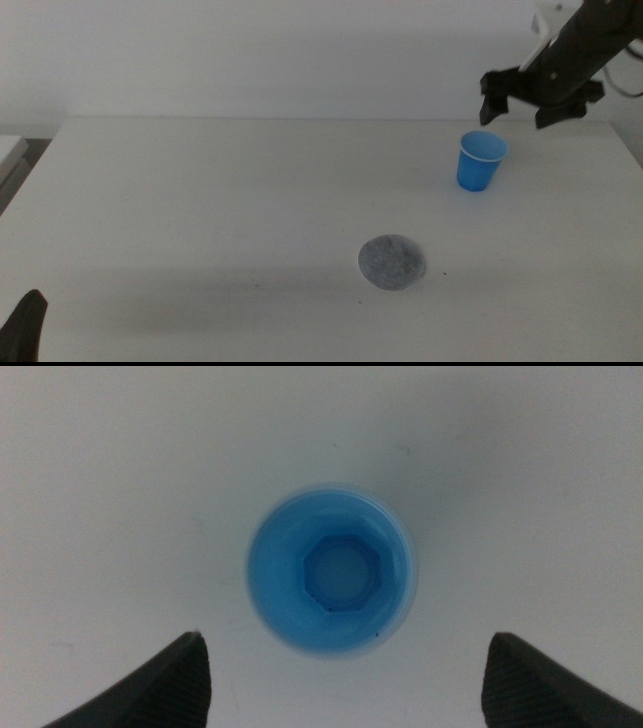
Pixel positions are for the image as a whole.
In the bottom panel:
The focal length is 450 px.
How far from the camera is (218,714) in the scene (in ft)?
0.85

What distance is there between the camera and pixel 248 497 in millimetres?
269

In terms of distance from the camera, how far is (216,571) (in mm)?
268

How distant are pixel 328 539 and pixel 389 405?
8.5 centimetres

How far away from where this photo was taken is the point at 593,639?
0.785ft

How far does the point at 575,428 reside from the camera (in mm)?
250

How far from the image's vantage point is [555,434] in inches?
9.89

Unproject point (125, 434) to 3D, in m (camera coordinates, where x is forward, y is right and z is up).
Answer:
(0.284, -0.118, 0.071)

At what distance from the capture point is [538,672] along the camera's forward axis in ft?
0.31

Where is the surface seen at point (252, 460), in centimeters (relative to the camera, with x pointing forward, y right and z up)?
(27.1, -3.7, 5.3)

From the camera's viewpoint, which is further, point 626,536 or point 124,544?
point 124,544

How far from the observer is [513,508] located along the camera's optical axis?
251 millimetres

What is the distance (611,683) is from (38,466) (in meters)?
0.35

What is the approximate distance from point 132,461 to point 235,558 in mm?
90

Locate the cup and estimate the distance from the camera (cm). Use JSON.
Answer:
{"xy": [332, 571], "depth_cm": 25.9}

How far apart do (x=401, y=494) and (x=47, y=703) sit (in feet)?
0.80

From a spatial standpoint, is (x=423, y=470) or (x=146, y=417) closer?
(x=423, y=470)

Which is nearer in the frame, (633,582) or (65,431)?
(633,582)
